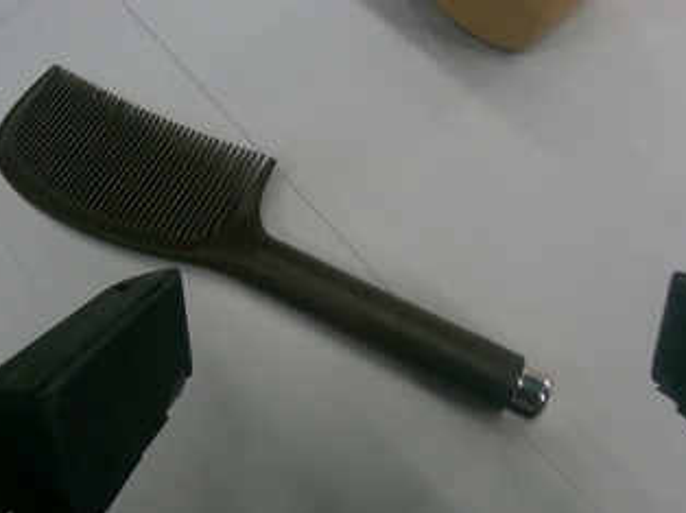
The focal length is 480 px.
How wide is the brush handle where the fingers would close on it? ~16 mm
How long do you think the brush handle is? ~104 mm
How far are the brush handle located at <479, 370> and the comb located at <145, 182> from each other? ~131 mm
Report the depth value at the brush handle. ~137 mm
